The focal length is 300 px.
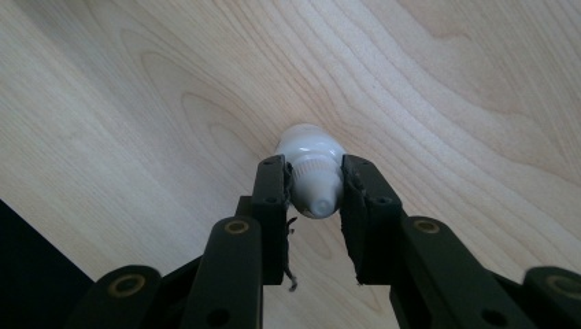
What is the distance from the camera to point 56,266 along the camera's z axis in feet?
0.616

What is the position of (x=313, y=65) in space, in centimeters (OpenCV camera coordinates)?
(1.2, -5.2, 15.5)

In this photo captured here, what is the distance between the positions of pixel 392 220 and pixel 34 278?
230mm

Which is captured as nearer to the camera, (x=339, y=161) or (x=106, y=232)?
(x=339, y=161)

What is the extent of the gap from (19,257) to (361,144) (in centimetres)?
22.2

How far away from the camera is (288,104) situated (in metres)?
0.160

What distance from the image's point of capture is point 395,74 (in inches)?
6.07

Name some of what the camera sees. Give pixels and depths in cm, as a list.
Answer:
- small white plastic dropper bottle [311,173]: 9.8 cm

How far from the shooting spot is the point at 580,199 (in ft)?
0.542

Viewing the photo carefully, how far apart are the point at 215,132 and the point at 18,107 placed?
0.112 m

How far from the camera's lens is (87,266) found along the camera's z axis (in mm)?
186

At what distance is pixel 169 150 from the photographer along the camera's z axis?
0.550ft

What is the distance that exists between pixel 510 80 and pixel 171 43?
17.7 centimetres

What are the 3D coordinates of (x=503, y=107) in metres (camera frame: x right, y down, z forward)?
(0.113, -0.030, 0.156)

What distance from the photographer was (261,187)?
0.087m

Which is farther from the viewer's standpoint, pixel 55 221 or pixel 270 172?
pixel 55 221

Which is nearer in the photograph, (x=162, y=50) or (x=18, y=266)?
(x=162, y=50)

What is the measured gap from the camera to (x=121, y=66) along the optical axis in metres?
0.159
